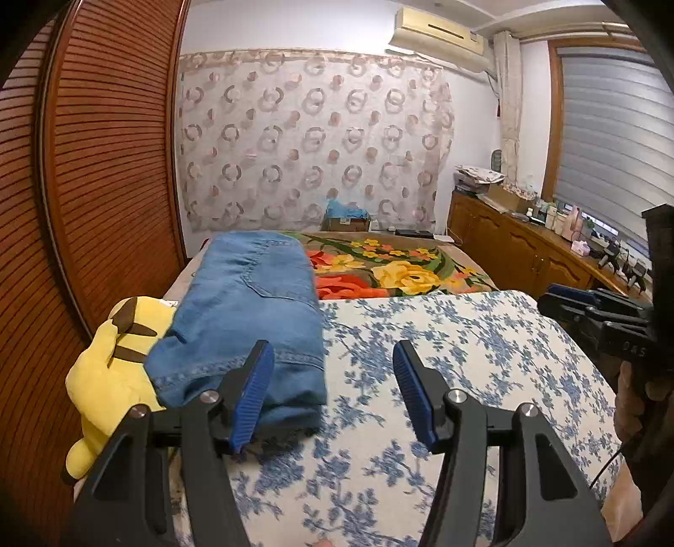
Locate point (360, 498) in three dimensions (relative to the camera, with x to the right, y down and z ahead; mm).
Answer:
(24, 206, 178)

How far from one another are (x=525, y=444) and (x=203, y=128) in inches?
84.46

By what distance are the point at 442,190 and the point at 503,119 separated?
0.904 meters

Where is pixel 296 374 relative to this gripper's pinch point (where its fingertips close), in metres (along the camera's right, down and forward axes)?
(-0.033, 0.047, 0.081)

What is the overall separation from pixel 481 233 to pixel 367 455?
1.980 metres

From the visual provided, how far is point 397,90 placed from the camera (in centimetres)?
157.5

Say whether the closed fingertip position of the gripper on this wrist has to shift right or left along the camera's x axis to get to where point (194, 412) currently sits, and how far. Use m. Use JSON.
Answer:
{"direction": "left", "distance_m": 0.042}

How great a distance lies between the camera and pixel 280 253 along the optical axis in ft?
1.201

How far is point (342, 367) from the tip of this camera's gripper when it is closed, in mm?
208

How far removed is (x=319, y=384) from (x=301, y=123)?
191.2 centimetres

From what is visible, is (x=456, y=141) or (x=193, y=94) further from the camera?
(x=456, y=141)

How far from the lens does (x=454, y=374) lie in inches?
12.42

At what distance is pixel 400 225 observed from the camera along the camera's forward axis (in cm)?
214.2

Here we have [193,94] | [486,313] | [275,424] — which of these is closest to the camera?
[275,424]

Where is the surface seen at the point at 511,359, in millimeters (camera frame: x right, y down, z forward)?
(287, 129, 335)

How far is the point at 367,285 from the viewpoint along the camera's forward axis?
0.986 metres

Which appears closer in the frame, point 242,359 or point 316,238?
point 242,359

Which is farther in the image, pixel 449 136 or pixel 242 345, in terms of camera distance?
pixel 449 136

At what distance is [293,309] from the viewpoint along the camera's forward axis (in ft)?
0.895

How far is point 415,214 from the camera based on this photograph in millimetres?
2104

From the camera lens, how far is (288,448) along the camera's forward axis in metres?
0.219

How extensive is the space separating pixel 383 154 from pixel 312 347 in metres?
1.963

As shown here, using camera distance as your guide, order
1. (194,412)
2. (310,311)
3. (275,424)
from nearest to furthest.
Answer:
(194,412)
(275,424)
(310,311)

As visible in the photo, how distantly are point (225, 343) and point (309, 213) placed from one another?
75.07 inches

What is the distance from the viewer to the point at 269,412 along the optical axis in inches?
7.55

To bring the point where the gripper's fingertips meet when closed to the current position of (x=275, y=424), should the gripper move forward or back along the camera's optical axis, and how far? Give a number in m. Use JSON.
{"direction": "forward", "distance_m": 0.065}

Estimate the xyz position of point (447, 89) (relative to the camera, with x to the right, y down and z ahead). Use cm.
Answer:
(94.3, -158.8, 157.2)
